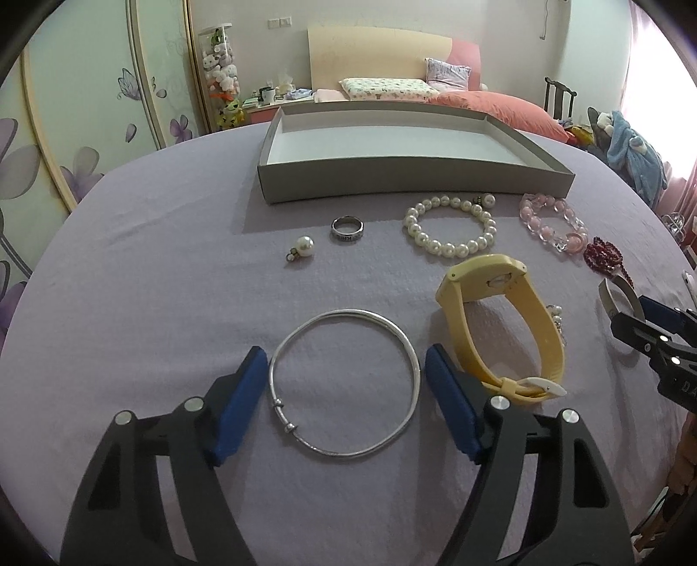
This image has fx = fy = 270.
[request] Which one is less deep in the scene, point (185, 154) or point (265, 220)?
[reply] Point (265, 220).
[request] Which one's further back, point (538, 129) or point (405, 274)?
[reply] Point (538, 129).
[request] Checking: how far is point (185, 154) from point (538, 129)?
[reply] Around 149.7 cm.
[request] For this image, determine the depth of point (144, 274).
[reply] Around 16.0 cm.
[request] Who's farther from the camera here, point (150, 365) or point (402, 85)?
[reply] Point (402, 85).
